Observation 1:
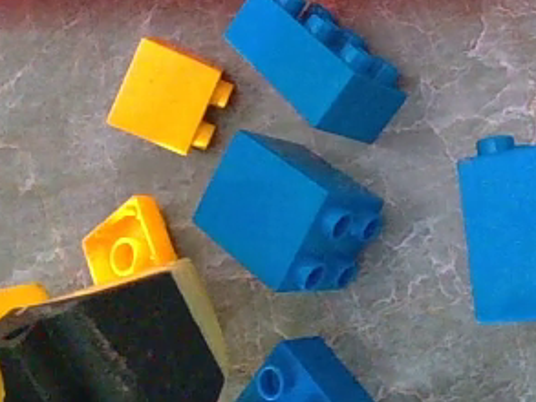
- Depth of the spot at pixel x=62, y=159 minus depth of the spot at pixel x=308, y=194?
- The offset in depth of the spot at pixel x=62, y=159 relative to the spot at pixel x=308, y=194 is 117 mm.
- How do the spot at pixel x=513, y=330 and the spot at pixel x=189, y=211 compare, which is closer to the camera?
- The nearer to the camera, of the spot at pixel x=513, y=330 and the spot at pixel x=189, y=211, is the spot at pixel x=513, y=330.
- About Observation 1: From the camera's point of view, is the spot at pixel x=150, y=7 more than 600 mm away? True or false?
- False.
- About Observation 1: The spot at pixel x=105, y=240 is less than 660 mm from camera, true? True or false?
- True.
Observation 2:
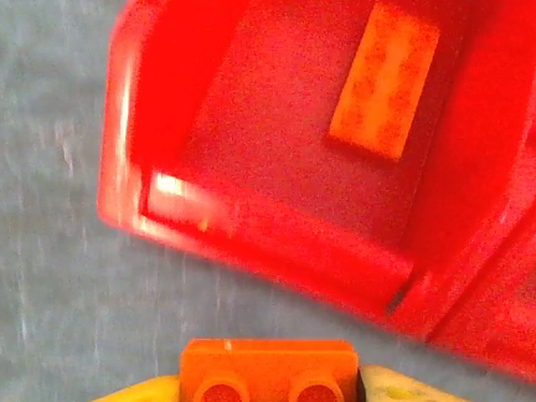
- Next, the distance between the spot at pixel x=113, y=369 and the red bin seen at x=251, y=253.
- distance from the spot at pixel x=113, y=369 to the red bin seen at x=251, y=253 is roughly 72 mm
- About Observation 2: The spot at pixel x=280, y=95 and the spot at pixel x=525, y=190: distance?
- Measured in 3D, the distance from the spot at pixel x=280, y=95 to the spot at pixel x=525, y=190 is 113 mm.
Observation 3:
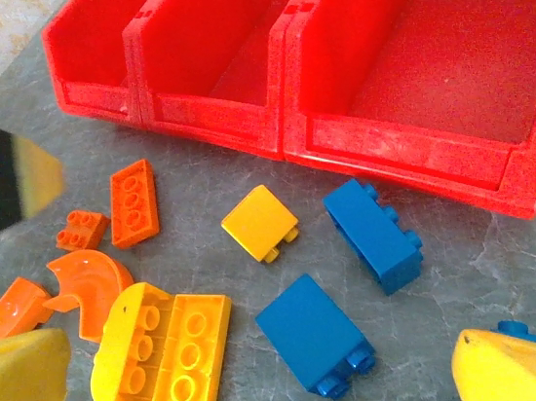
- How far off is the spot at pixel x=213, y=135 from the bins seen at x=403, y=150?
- distance from the bins seen at x=403, y=150 to the spot at pixel x=213, y=135 is roughly 116 mm
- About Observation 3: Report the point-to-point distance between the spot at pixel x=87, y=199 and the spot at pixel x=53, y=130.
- The estimated distance from the spot at pixel x=53, y=130 to the spot at pixel x=87, y=199 is 127 mm.
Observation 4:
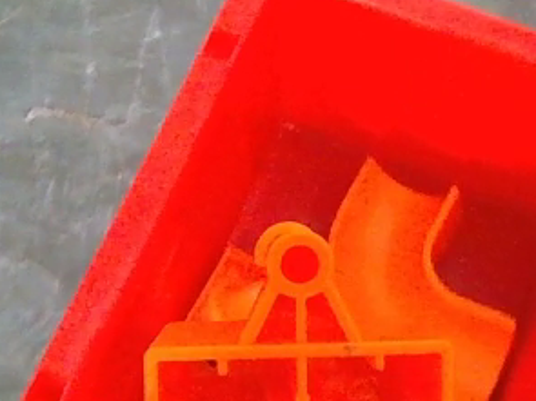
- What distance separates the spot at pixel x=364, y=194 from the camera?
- In this image, the depth of the spot at pixel x=364, y=194 is roughly 224 mm.
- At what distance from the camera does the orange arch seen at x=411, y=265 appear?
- Along the camera's viewing axis, the orange arch seen at x=411, y=265 is 211 mm out.
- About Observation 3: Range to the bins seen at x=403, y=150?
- Seen from the camera, the bins seen at x=403, y=150 lie at a depth of 175 mm.
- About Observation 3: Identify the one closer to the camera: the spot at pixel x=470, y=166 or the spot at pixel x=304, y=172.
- For the spot at pixel x=470, y=166 versus the spot at pixel x=304, y=172, closer to the camera is the spot at pixel x=470, y=166.
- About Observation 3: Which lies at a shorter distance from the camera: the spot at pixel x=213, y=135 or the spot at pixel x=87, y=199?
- Of the spot at pixel x=213, y=135 and the spot at pixel x=87, y=199, the one in front from the camera's view is the spot at pixel x=213, y=135.
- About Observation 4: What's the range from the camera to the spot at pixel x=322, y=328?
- From the lens, the spot at pixel x=322, y=328 is about 77 mm away.
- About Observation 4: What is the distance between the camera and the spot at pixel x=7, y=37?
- The spot at pixel x=7, y=37 appears at a camera distance of 270 mm.
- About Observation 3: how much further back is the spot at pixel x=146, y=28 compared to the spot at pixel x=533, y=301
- From the camera, the spot at pixel x=146, y=28 is more distant than the spot at pixel x=533, y=301 by 85 mm.
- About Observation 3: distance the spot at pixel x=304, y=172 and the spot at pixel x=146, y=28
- The vector from the spot at pixel x=304, y=172 to the spot at pixel x=146, y=28 has a length of 140 mm.
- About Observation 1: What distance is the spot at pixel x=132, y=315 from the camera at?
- The estimated depth of the spot at pixel x=132, y=315 from the camera is 187 mm.
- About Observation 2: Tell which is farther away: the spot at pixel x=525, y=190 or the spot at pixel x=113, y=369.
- Depth comparison of the spot at pixel x=525, y=190 and the spot at pixel x=113, y=369: the farther is the spot at pixel x=113, y=369.
